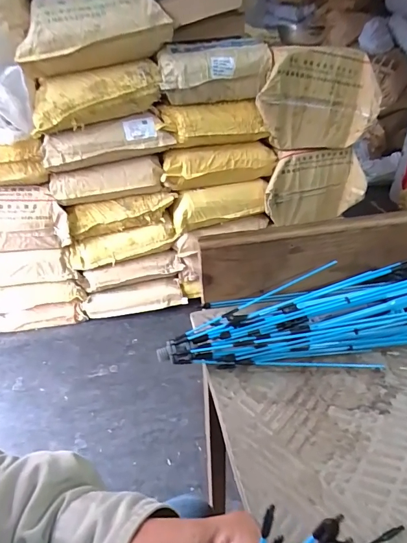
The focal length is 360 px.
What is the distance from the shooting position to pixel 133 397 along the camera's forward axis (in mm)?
1212

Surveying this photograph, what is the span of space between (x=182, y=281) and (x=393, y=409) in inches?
47.70

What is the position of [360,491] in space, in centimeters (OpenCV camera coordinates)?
(12.3, 17.3, 28.5)

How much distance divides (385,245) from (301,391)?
23.3cm

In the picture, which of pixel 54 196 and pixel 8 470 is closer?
pixel 8 470

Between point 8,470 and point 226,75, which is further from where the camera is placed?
point 226,75

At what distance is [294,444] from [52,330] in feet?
4.391

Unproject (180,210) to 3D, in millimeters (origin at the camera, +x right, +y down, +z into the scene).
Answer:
(-86, -229, 1355)

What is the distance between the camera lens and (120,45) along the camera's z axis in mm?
1081

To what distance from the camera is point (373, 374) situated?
372mm

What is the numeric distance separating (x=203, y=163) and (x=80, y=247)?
1.807 ft

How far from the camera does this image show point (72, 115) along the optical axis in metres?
1.076

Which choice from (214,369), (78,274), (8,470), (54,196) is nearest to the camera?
(8,470)

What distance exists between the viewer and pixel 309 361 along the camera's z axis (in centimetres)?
38.9

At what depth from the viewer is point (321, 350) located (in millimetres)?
392

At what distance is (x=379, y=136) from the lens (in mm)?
2558

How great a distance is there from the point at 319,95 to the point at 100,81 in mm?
709

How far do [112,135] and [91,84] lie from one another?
0.515 feet

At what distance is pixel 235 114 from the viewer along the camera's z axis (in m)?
1.229

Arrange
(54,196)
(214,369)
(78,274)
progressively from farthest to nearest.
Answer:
(78,274)
(54,196)
(214,369)

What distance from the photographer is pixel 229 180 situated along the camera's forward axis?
4.448 ft

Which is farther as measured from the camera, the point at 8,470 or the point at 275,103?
the point at 275,103

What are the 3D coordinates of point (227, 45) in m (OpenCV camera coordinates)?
(0.074, -0.689, 1.106)
